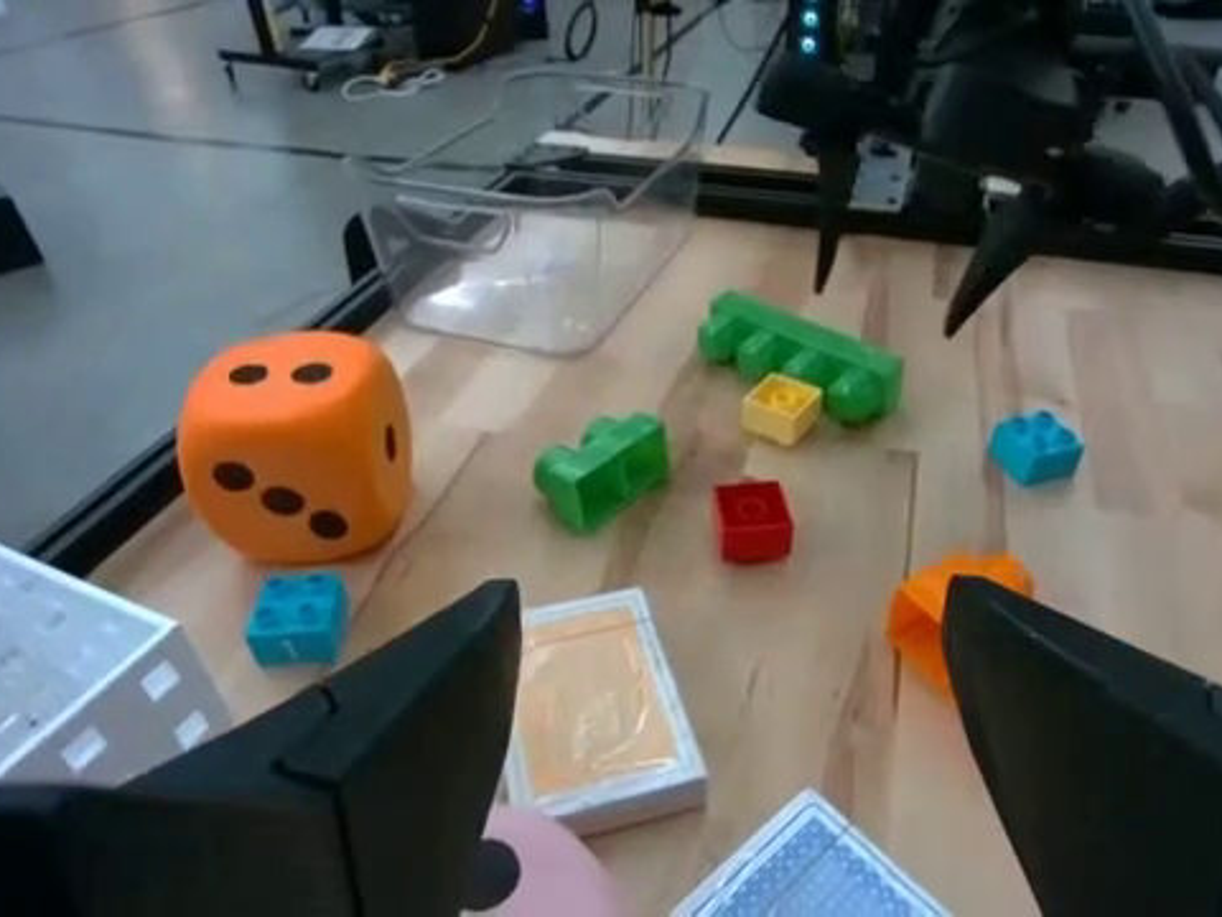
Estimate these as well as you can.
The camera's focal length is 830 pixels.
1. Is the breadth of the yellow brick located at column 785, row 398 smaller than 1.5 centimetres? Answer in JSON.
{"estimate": false}
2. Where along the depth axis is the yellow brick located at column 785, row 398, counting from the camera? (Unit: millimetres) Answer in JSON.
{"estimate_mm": 443}
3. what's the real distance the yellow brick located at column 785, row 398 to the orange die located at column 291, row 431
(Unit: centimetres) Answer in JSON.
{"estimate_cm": 24.3}
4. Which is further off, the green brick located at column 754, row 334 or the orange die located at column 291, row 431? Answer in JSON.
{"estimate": "green brick"}
